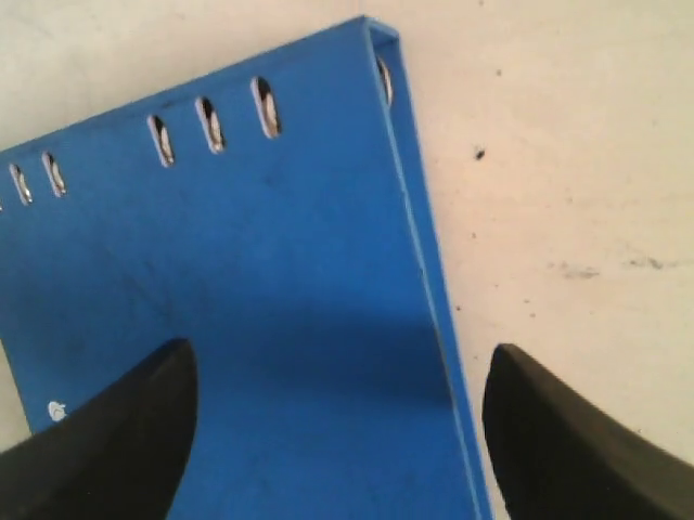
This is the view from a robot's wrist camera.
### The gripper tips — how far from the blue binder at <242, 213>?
6 cm

